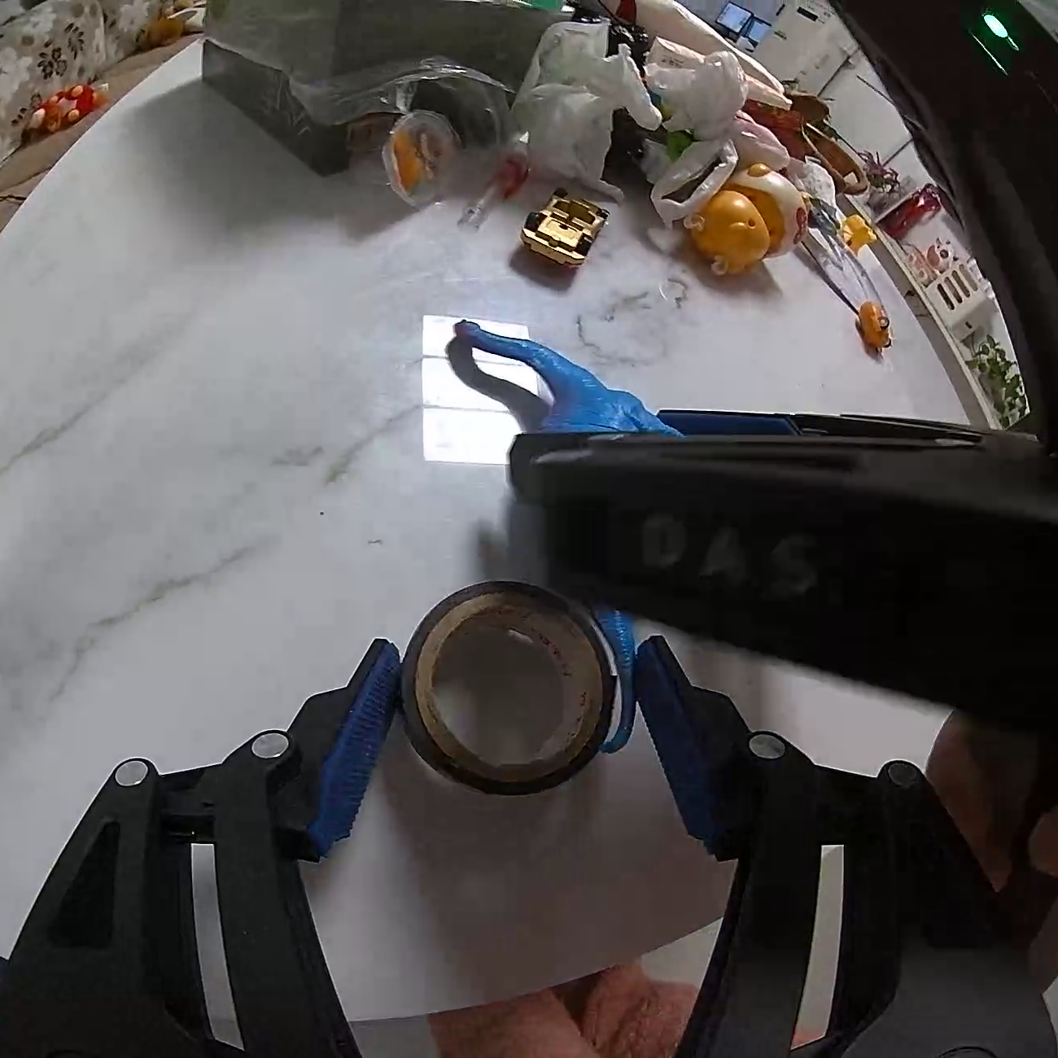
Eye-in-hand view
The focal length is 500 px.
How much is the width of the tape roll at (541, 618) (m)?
0.046 metres
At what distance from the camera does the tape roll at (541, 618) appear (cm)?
11.3 centimetres
